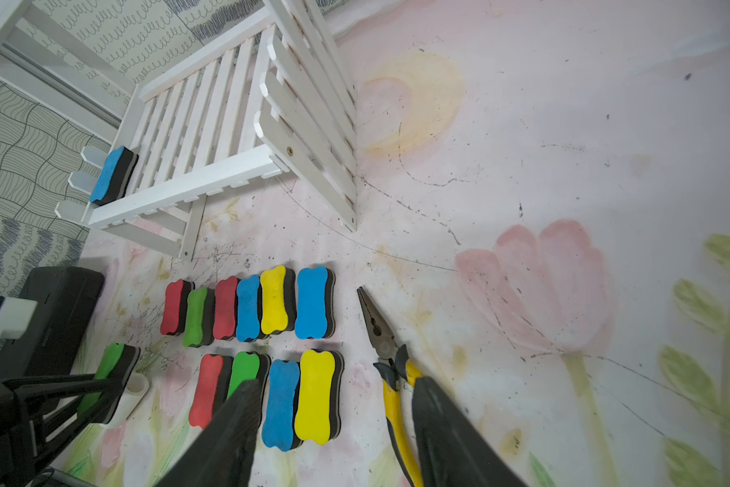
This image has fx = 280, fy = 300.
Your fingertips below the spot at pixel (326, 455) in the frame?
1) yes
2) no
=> 2) no
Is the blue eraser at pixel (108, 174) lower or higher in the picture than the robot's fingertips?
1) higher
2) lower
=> 1) higher
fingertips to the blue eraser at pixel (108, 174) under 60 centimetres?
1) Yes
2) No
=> 1) Yes
